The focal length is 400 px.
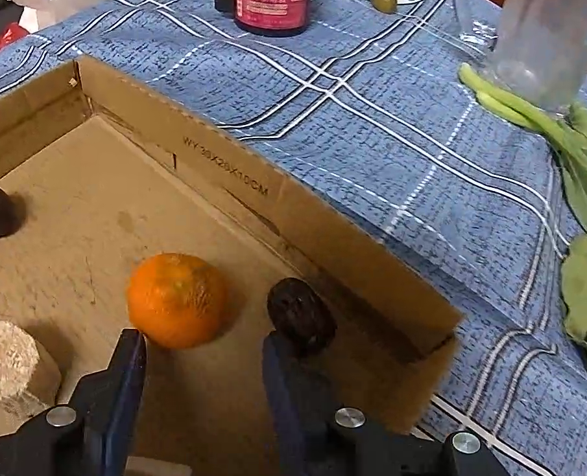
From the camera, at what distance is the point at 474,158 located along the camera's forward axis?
0.210m

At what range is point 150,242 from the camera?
0.491ft

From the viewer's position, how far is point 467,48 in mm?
287

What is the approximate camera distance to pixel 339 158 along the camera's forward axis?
7.58 inches

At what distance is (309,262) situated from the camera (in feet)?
0.471

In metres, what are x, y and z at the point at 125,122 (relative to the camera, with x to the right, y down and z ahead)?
(-0.078, -0.056, 0.172)

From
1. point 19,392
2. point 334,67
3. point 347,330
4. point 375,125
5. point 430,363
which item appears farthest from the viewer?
point 334,67

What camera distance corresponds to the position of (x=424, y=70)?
256 mm

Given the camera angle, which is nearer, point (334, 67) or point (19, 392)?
point (19, 392)

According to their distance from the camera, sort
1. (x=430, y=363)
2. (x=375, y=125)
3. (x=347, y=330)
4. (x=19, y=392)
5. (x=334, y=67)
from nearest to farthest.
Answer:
(x=19, y=392) < (x=430, y=363) < (x=347, y=330) < (x=375, y=125) < (x=334, y=67)

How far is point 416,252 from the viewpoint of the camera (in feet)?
0.478

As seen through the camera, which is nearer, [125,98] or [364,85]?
[125,98]

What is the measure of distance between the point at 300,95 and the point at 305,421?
18.2cm

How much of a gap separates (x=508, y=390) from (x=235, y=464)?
112 millimetres

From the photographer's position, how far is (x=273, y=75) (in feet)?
0.734

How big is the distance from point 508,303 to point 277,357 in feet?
0.355

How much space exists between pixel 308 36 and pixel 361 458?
0.267 metres

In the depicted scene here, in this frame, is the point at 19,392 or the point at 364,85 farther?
the point at 364,85

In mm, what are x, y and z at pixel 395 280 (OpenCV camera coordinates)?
(31, 12, 117)

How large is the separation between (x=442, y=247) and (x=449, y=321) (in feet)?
0.151

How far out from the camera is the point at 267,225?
14.9 centimetres

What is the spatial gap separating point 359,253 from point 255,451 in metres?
0.071

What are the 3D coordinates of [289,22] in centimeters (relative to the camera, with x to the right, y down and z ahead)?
(0.4, -14.8, 24.7)
